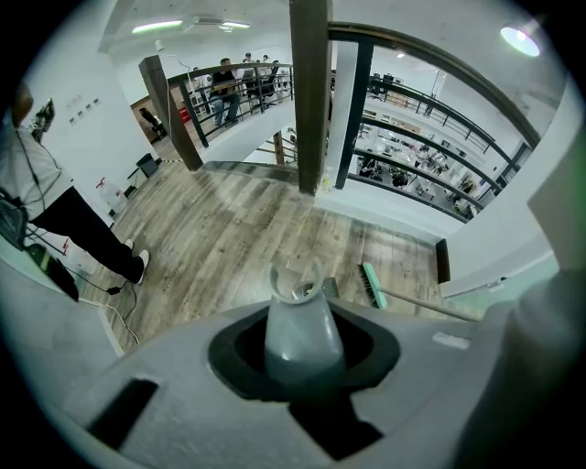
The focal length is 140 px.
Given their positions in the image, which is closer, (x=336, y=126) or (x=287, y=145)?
(x=336, y=126)

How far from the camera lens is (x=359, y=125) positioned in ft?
1.873

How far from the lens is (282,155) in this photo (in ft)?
10.789

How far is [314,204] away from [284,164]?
300.3 centimetres

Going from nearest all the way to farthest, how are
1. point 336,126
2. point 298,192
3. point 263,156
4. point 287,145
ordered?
point 336,126, point 298,192, point 263,156, point 287,145

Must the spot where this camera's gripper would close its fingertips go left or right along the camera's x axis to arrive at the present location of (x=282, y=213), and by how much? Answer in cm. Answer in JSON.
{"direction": "left", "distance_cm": 11.2}

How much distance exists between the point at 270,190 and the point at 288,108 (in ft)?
10.858

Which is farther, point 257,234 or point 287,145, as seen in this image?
point 287,145

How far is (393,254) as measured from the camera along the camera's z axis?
2.643 ft

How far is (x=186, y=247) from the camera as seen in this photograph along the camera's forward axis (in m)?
0.874

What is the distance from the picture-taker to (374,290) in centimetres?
59.3

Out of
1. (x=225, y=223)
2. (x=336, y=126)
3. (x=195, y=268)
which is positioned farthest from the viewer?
(x=225, y=223)

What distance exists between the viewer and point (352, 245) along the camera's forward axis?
85.4 centimetres

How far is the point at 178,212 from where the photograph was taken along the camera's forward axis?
1065 mm

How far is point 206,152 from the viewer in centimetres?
143.8

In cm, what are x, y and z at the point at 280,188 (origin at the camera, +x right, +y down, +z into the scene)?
(-13.6, -37.2, 113.6)

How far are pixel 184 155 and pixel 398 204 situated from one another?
218.8 centimetres

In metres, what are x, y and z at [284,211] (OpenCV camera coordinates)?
(-0.091, -0.154, 1.008)

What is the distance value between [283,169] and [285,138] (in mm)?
2981

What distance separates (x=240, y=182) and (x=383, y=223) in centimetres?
125.4

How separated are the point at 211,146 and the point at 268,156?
69.81 inches

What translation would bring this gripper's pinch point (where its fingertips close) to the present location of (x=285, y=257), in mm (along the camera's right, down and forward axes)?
(-77, 104, 718)

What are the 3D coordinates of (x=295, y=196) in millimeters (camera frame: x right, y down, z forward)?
(-11, -284, 1081)

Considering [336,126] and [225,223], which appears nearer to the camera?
[336,126]

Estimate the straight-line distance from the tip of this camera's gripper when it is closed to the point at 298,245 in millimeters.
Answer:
757

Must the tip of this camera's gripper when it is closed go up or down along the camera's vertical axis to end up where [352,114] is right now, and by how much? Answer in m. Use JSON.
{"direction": "up", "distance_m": 0.637}

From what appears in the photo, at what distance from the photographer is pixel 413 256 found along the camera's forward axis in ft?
2.585
